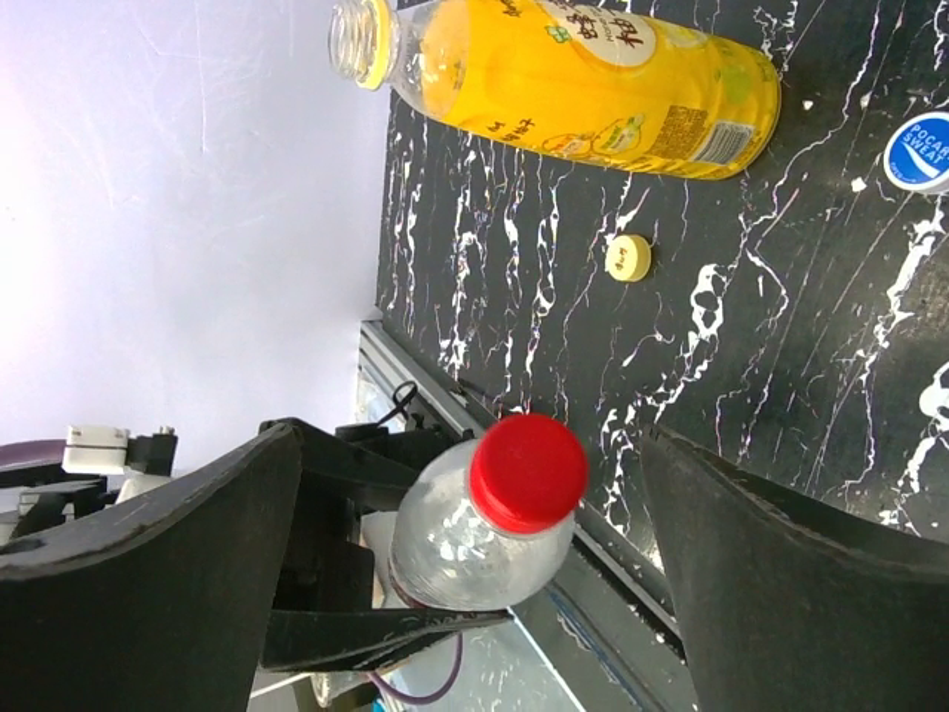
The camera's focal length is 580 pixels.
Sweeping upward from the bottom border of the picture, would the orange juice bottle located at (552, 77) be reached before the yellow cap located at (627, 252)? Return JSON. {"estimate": "no"}
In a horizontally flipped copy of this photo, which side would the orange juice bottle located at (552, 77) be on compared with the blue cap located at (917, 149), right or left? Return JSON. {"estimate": "right"}
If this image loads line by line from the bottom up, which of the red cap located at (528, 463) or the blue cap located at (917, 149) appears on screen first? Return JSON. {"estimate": "the red cap"}
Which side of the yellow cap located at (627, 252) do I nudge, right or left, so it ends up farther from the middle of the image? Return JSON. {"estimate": "left"}
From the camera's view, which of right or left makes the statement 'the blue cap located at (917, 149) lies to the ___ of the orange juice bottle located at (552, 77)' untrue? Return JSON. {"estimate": "left"}
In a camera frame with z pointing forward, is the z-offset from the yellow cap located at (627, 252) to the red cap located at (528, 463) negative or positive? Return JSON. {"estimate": "negative"}
